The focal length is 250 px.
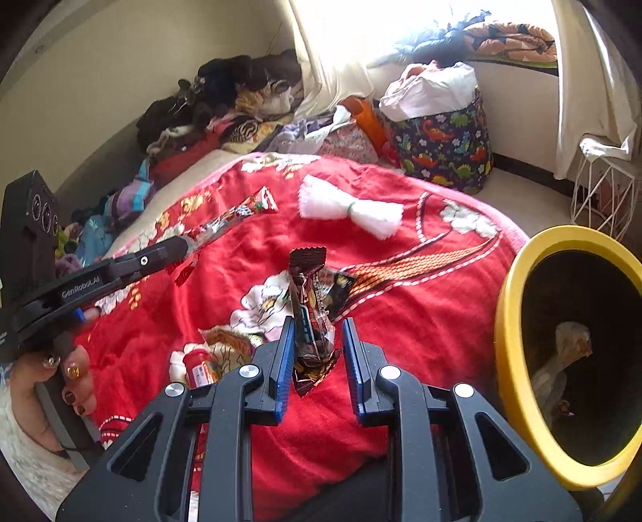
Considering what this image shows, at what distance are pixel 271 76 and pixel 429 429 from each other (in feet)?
6.302

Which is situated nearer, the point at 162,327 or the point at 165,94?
the point at 162,327

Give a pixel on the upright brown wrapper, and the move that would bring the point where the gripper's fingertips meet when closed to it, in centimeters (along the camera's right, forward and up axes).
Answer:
(309,317), offset (-0.6, -1.4, 1.1)

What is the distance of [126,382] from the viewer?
8.88 inches

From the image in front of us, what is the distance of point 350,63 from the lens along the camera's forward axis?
1.237m

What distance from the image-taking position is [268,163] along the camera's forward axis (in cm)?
62.5

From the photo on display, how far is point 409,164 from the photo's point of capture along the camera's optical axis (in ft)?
3.818

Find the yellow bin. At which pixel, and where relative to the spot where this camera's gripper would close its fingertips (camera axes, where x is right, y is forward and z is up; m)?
[506, 341], offset (0.132, 0.002, -0.019)

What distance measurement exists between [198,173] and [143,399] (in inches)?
44.88

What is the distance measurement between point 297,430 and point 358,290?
0.138 meters

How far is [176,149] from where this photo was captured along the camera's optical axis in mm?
1299

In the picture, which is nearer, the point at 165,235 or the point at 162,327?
the point at 162,327

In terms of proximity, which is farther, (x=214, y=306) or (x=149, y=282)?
(x=149, y=282)

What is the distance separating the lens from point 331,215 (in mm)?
319

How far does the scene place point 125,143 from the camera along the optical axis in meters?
1.398

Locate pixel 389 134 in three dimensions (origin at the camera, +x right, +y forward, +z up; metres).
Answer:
(0.467, 1.446, 0.869)

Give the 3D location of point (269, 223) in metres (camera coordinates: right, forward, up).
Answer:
(-0.077, 0.367, 0.062)

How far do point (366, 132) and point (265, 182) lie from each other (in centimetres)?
120.5

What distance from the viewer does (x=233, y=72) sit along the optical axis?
123.5 centimetres
